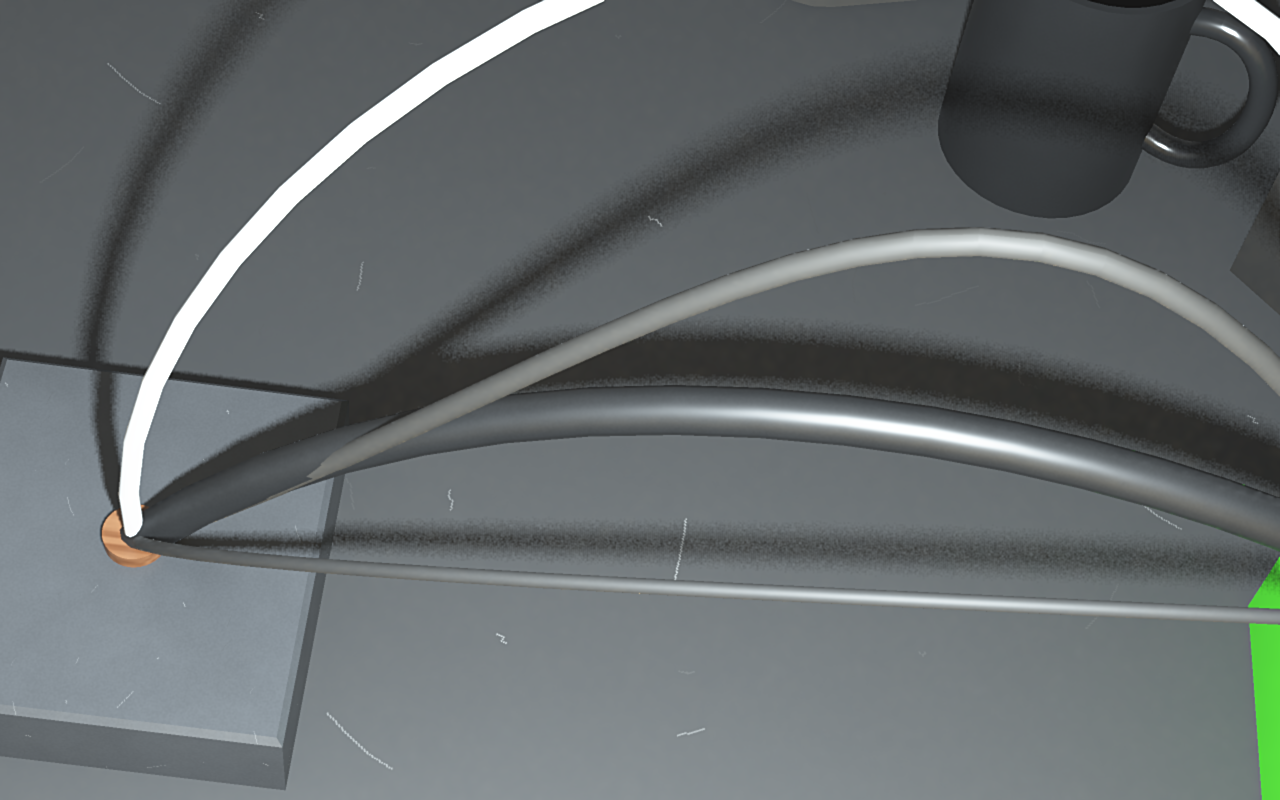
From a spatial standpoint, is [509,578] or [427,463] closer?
[509,578]

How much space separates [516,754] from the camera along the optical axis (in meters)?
0.712

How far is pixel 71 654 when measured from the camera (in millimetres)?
680

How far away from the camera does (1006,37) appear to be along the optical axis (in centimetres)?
79.7

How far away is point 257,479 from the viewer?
2.174ft

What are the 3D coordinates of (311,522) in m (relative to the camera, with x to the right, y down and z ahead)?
(-0.101, 0.038, 0.712)

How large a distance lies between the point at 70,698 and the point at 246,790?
62 millimetres

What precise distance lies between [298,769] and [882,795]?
0.589ft

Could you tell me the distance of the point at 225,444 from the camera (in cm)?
72.5

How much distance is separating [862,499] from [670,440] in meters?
0.068

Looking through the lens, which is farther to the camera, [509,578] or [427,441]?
[427,441]

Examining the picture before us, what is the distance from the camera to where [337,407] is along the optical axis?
0.737m

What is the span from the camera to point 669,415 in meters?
0.608

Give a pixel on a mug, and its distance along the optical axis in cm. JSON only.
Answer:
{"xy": [1084, 98], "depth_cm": 79.8}

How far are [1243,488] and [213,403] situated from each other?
0.321 m

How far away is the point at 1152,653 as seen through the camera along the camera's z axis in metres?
0.754

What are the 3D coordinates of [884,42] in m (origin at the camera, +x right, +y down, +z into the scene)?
(0.095, -0.138, 0.895)

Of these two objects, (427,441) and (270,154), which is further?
(270,154)
